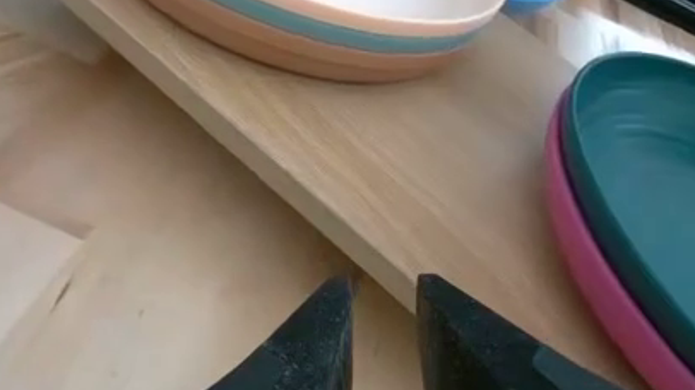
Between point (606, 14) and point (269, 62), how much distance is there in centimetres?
41.4

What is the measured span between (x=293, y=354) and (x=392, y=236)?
0.101 m

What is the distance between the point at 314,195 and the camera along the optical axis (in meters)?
0.164

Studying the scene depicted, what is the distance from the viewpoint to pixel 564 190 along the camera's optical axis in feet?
0.572

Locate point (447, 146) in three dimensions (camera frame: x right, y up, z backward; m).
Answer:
(0.038, 0.018, -0.211)

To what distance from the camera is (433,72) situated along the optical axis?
23.6 cm

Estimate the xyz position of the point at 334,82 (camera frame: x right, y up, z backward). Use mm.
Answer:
(-5, 41, -206)

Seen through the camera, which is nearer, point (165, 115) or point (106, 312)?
point (106, 312)

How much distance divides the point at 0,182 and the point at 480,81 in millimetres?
193

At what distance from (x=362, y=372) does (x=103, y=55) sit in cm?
17.2

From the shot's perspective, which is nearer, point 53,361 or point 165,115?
point 53,361

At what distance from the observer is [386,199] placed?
0.588 ft

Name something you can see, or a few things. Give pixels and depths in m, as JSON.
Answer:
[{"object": "magenta plate", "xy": [611, 322], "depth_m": 0.158}]

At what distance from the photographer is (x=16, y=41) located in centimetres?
22.7

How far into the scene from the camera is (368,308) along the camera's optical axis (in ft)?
0.672

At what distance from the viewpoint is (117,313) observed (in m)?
0.172

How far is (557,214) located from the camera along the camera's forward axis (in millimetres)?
177

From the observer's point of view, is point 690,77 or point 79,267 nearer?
point 79,267
